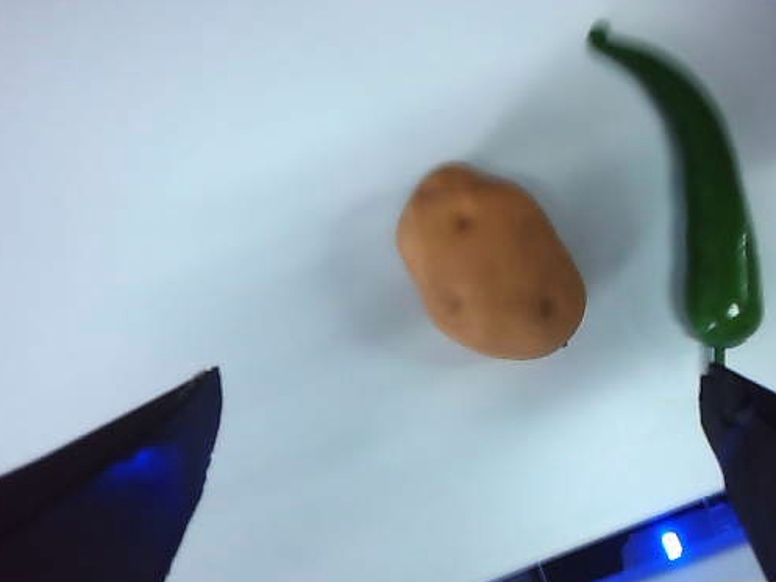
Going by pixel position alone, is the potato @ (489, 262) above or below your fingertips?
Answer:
In the photo, the potato @ (489, 262) is above the fingertips.
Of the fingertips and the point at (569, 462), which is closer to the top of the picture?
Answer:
The fingertips are nearer the top of the picture than the point at (569, 462).
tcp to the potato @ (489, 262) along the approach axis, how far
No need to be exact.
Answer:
Estimated 14 cm.
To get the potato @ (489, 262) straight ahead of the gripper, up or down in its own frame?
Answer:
Move the gripper down.
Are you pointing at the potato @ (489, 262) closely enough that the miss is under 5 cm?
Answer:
yes
